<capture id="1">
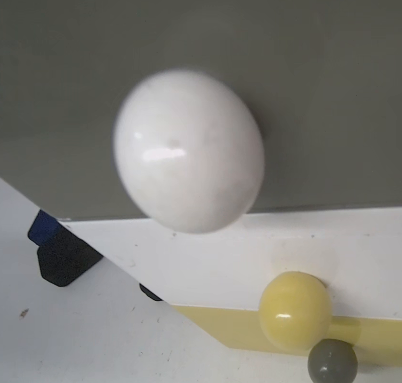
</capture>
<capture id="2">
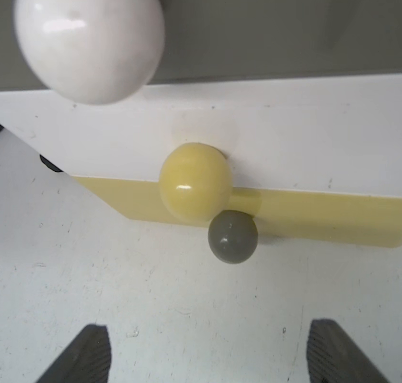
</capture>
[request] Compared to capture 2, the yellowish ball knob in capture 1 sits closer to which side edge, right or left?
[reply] right
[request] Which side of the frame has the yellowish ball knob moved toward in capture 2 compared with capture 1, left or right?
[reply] left
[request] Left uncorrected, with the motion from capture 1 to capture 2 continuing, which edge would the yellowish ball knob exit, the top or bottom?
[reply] top
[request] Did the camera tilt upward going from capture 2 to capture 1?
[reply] yes
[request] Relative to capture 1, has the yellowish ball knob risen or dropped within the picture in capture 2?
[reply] risen
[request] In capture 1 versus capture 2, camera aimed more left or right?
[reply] left
